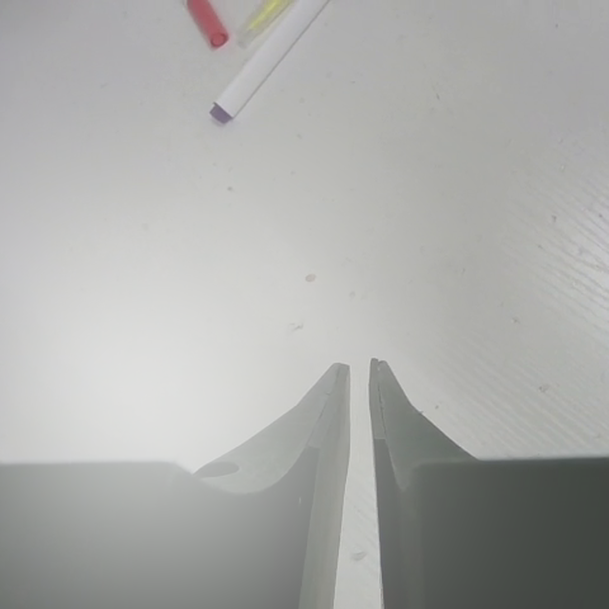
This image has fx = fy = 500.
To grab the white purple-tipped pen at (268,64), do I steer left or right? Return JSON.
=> {"value": "left"}
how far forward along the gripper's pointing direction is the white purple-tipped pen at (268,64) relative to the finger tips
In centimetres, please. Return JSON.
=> {"value_cm": 20.4}
